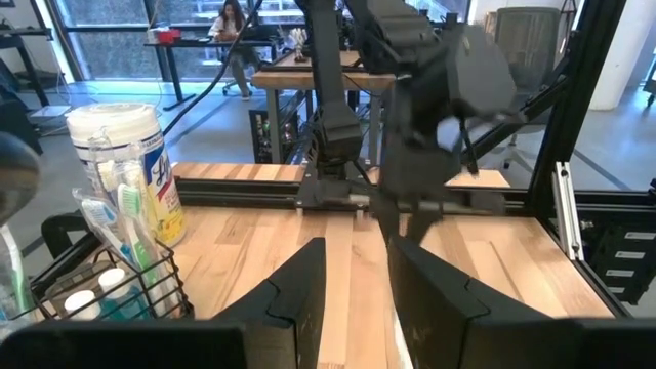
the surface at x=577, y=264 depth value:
0.470 m
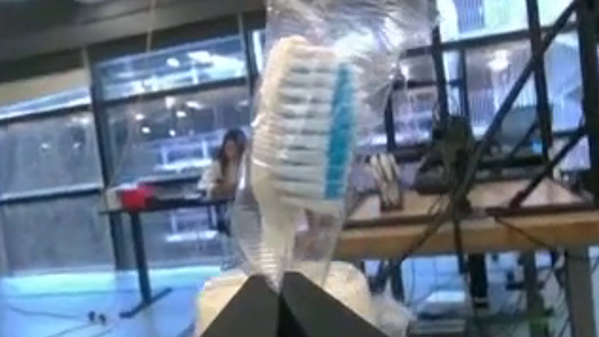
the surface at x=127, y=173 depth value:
4.797 m
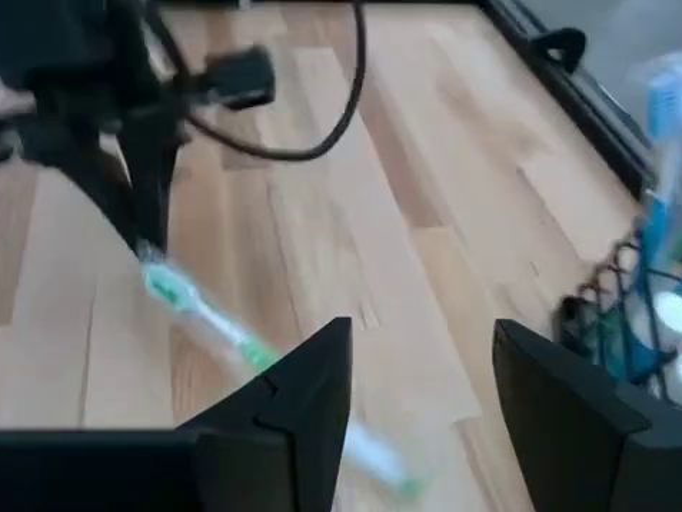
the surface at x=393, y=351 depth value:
0.297 m
